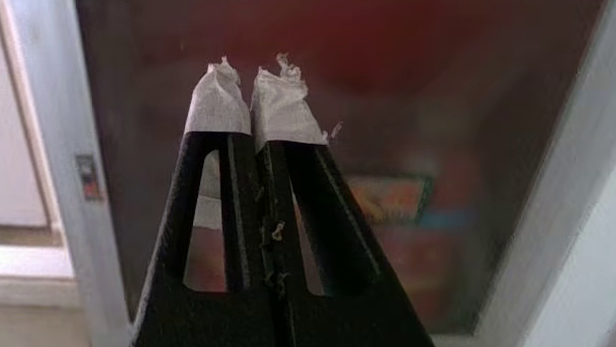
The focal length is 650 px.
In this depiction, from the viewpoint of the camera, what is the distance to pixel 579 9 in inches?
27.86

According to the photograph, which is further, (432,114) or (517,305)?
(517,305)

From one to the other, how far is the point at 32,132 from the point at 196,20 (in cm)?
51.6

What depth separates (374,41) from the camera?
71.9cm

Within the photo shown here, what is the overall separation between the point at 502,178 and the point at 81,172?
534mm

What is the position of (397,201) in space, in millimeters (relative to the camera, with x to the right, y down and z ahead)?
(110, 35, 895)

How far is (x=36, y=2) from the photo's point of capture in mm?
656

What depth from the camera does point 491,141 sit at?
2.715ft

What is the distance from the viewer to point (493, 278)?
1.010 m

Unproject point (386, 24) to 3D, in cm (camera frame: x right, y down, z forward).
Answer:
(8.0, -15.8, 70.5)

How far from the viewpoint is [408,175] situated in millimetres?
860

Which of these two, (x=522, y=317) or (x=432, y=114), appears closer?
(x=432, y=114)

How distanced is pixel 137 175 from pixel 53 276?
562mm

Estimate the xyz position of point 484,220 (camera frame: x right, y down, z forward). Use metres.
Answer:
(0.224, 0.058, 0.923)

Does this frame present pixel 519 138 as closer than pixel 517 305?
Yes

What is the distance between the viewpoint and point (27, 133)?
105.5cm

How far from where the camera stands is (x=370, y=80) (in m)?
0.754

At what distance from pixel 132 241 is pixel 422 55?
47.9cm

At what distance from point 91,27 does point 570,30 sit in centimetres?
50.6

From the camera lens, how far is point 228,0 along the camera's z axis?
672 mm

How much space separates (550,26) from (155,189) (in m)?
0.505
